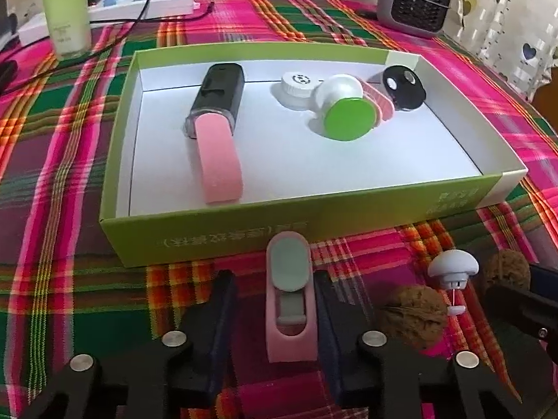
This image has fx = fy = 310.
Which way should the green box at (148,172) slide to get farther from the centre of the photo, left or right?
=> Left.
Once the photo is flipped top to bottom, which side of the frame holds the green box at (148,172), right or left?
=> Left.
